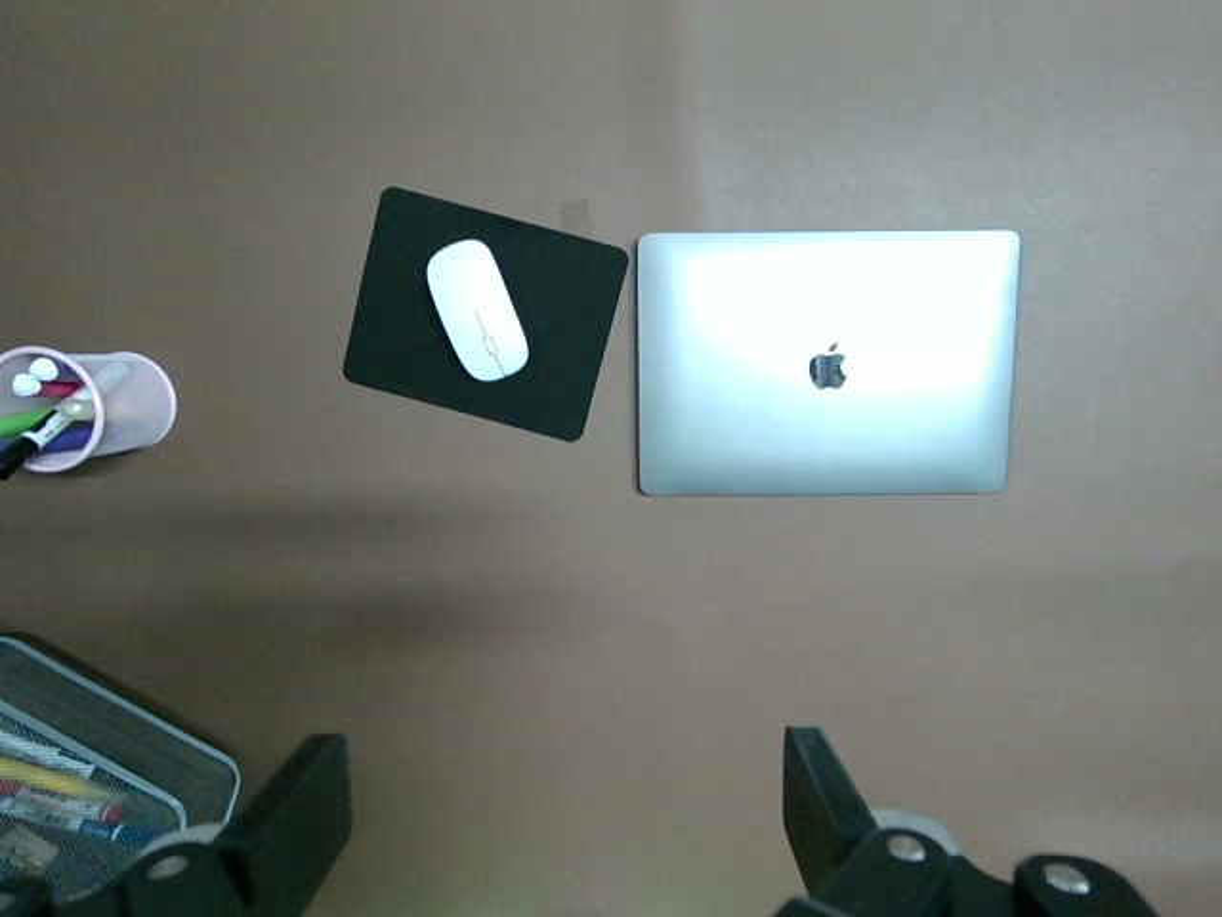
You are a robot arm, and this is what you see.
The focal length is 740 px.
Suppose the image were accidentally flipped horizontally. Would the laptop then show up to the left or right of the white mouse?
A: left B: right
Answer: A: left
Sweeping your gaze from the left side of the picture, which of the white mouse or the laptop would you notice earlier?
A: the laptop B: the white mouse
Answer: B: the white mouse
Suppose the robot's fingers can barely span the white mouse. Would they span the laptop?
A: yes B: no
Answer: B: no
